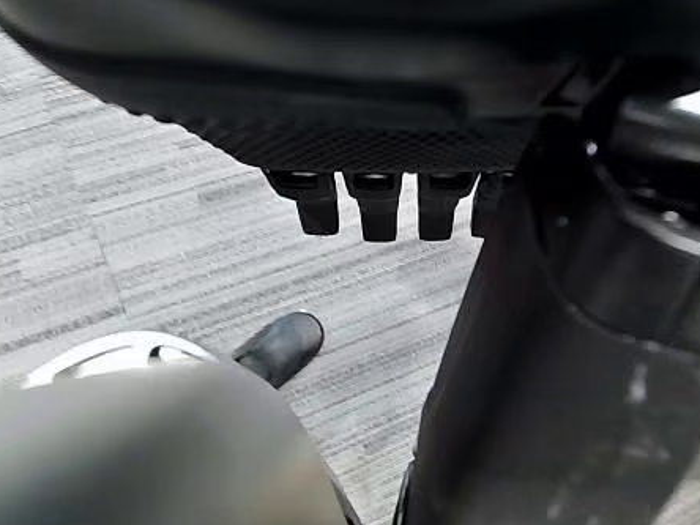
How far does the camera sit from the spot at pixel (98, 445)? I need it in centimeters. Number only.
10.5

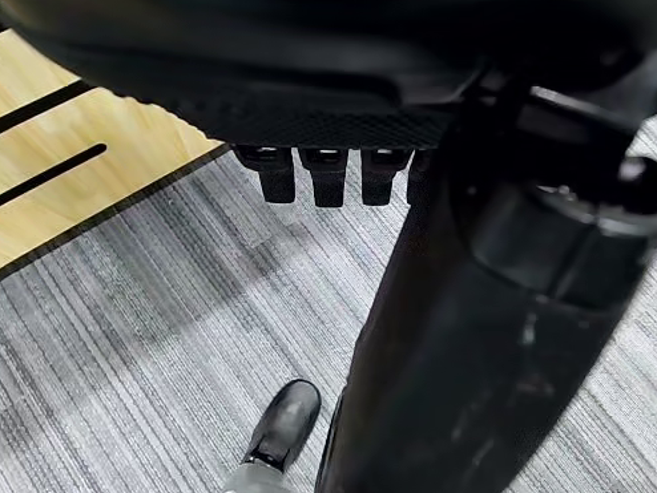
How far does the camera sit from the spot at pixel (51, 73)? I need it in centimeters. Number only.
39.1

